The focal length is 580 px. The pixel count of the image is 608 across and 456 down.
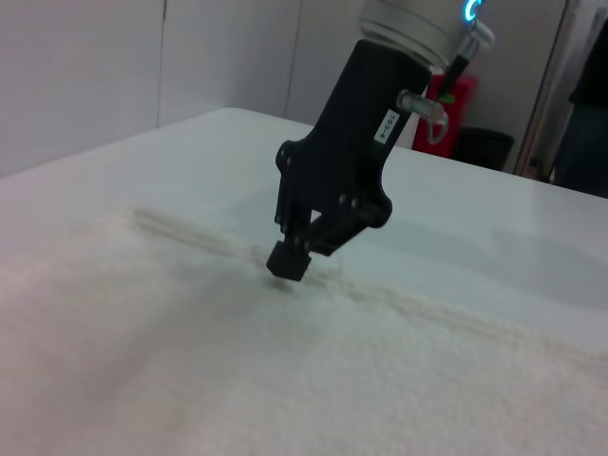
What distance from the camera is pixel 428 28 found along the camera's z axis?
277 millimetres

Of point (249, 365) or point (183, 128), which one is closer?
point (249, 365)

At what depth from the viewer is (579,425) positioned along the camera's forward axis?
29.2 centimetres

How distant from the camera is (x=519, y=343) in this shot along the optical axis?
35.3 cm

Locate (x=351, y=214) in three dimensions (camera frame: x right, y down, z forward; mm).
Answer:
(28, -8, 300)

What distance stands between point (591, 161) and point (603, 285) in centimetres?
68.5

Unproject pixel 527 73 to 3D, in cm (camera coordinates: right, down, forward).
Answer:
(116.8, -79.7, 297.0)

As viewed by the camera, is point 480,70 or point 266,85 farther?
point 480,70

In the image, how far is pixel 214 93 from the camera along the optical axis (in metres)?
0.761

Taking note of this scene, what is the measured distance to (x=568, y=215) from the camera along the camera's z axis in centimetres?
59.9

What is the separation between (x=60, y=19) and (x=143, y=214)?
0.606 feet

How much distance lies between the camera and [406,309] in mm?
369

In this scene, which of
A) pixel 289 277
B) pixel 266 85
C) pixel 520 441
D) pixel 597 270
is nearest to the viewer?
pixel 520 441

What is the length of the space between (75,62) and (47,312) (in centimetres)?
28.1

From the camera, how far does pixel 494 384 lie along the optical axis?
0.313 meters

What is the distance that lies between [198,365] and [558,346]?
0.218m

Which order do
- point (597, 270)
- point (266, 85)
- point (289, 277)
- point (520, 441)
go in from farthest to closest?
point (266, 85), point (597, 270), point (289, 277), point (520, 441)

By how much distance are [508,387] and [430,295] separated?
95mm

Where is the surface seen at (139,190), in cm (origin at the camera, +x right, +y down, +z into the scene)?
(-13.4, -3.4, 49.0)

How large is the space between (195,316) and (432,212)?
296 mm

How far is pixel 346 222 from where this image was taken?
0.309m

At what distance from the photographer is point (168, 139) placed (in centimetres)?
63.8
